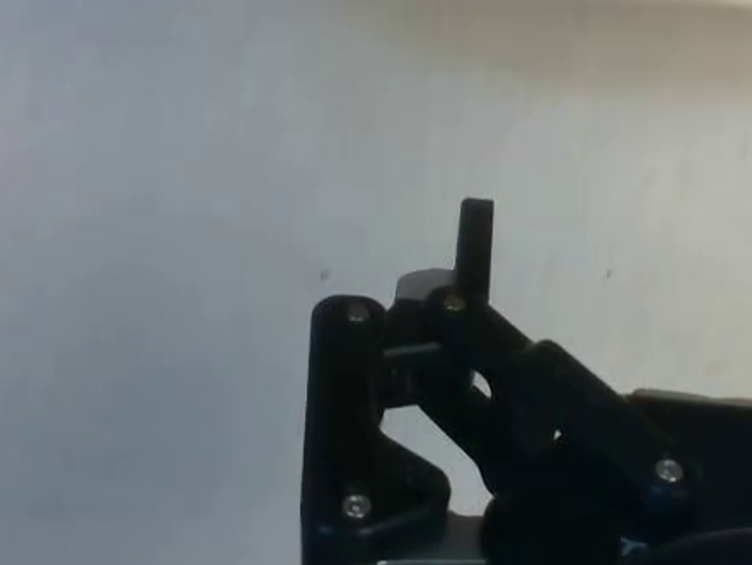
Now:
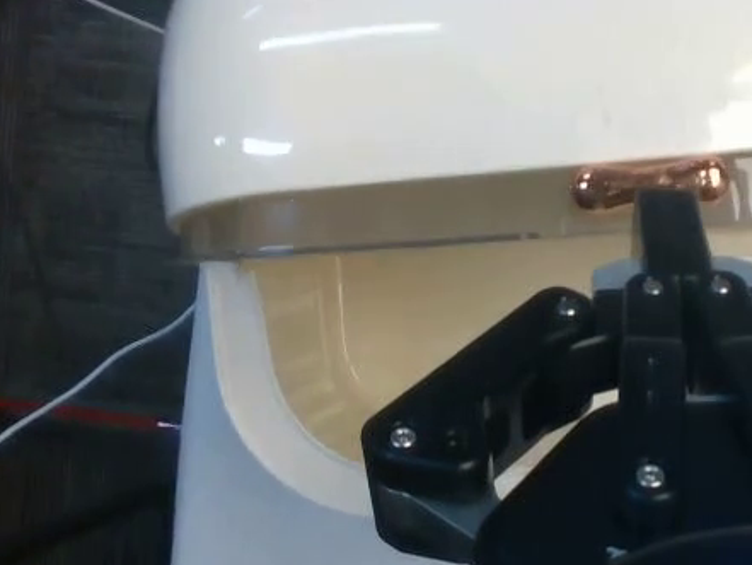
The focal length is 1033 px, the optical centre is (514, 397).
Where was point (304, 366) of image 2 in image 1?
out of view
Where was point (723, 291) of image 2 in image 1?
moved
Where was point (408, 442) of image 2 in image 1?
moved
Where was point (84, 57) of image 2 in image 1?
out of view
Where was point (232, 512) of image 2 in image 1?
out of view
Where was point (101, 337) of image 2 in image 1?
out of view
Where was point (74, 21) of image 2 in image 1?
out of view
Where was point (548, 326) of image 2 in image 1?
moved
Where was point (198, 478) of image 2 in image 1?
out of view
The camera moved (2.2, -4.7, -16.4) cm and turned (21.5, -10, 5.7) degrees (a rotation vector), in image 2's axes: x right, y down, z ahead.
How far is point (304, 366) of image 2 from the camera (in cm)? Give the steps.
Match in image 1: out of view, so can't triangulate
Depth by eye ≈ 47.0 cm
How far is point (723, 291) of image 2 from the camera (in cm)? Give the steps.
Match in image 1: it moved, so can't triangulate
Depth by eye ≈ 17.7 cm
